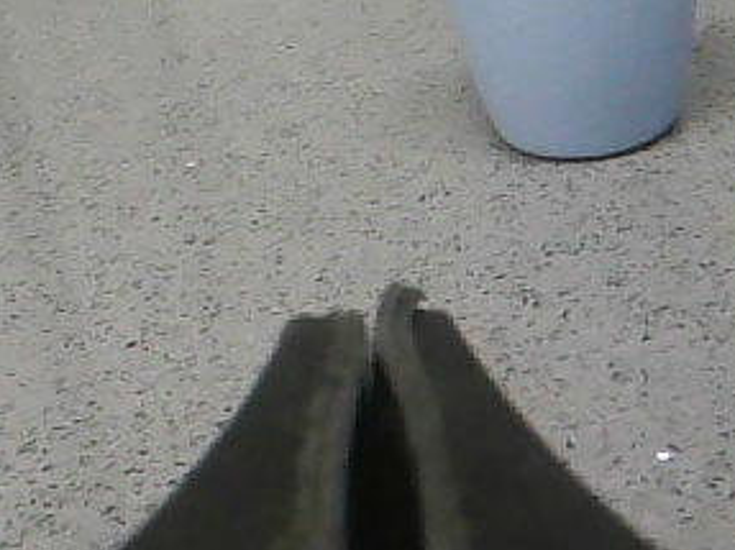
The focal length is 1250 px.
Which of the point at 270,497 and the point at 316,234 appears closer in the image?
the point at 270,497

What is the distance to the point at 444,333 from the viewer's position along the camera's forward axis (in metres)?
0.11

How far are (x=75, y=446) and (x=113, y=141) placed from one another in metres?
0.17

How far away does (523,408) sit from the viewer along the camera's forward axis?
258 millimetres

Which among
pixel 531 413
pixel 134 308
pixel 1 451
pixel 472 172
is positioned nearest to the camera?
pixel 531 413

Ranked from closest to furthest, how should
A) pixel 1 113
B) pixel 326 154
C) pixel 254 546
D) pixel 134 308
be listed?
pixel 254 546 < pixel 134 308 < pixel 326 154 < pixel 1 113

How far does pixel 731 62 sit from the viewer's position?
38.5 cm

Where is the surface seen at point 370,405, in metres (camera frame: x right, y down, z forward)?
(0.000, 0.011, 0.110)

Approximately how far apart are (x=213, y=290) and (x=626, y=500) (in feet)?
0.42

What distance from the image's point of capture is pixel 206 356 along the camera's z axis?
29.6 cm

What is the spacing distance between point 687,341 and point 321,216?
0.380 ft

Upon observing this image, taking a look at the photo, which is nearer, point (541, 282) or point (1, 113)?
point (541, 282)

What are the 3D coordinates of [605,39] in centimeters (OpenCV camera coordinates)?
(6.2, -6.1, 32.0)

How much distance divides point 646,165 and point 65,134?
20.4 centimetres

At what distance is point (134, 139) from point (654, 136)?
0.565ft

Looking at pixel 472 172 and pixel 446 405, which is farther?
pixel 472 172

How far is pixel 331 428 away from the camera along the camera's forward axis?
9.7 cm

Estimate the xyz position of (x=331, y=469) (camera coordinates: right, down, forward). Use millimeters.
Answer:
(-3, 14, 92)

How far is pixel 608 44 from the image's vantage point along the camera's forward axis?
0.32 metres

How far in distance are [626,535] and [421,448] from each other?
0.02 m

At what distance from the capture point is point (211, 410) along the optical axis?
0.908 feet

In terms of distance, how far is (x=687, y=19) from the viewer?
332mm

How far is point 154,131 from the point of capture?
1.379 feet
